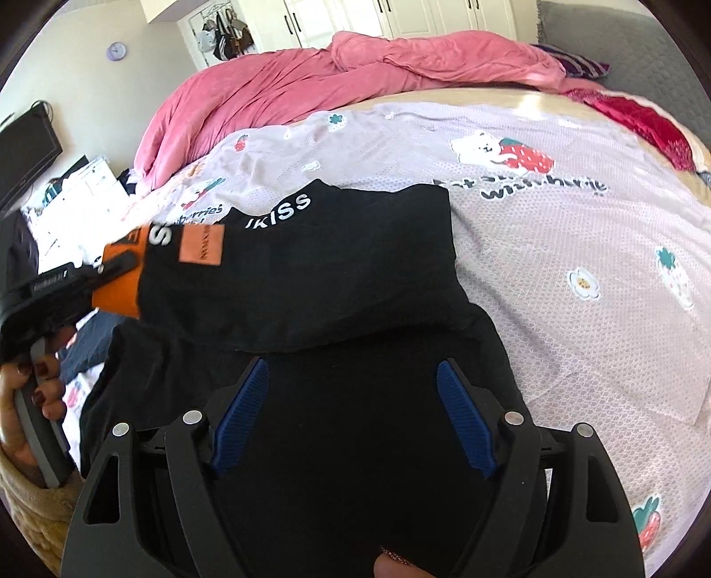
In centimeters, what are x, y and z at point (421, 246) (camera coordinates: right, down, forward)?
(5.7, -3.8, 21.9)

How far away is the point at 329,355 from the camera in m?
0.181

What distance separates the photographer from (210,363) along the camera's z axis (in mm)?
201

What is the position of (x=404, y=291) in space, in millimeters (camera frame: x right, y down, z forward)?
(38, 0, 198)

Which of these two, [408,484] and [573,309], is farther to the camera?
[573,309]

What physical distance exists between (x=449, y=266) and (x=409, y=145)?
0.947ft

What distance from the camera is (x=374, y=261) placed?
0.226m

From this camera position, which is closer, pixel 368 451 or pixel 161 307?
pixel 368 451

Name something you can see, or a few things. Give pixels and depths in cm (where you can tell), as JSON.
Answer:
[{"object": "pink duvet", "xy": [356, 76], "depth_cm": 73.2}, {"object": "black sweater", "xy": [338, 276], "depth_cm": 22.7}, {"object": "red cloth", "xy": [640, 120]}, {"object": "bed", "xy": [556, 231], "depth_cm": 20.5}]

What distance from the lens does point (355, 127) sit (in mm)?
488

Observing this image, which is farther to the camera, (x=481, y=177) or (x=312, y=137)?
(x=312, y=137)

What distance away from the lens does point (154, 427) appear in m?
0.167

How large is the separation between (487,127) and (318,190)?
328 mm

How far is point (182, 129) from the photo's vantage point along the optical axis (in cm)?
68.2

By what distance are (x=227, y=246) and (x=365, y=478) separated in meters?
0.291

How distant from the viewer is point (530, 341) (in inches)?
5.90

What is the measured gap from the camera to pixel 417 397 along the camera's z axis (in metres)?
0.147

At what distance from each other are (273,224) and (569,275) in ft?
1.035
